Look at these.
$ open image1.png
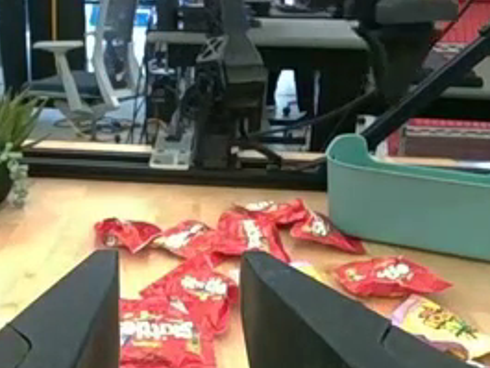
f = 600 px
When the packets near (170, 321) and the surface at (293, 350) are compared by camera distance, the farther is the packets near (170, 321).
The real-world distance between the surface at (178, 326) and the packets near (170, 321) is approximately 8 millimetres.
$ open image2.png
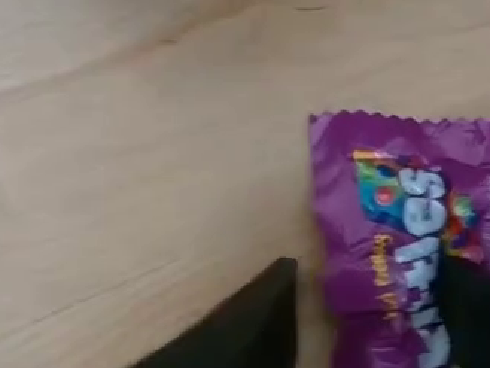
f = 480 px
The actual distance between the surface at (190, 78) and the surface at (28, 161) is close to 37 millimetres.
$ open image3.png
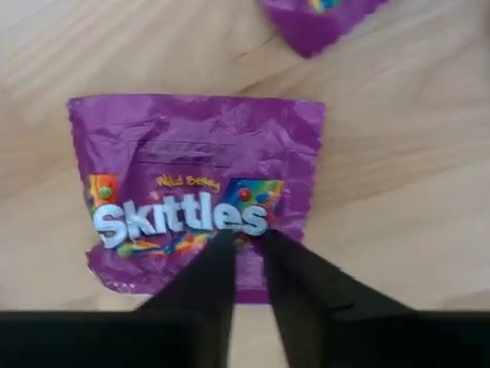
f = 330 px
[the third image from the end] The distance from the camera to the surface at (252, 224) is 608 millimetres.
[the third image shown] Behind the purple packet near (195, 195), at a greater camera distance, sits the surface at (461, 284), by 29 millimetres.
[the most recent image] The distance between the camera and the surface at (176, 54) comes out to 102 millimetres.
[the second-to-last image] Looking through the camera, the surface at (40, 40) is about 107 millimetres away.
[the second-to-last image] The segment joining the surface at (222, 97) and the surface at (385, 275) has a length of 48 millimetres.
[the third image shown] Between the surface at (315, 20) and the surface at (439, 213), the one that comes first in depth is the surface at (315, 20).
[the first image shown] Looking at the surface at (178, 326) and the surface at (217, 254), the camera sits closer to the surface at (178, 326).
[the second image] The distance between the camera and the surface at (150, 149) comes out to 103 millimetres.
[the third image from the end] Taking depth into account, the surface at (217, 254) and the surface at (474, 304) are 215 millimetres apart.
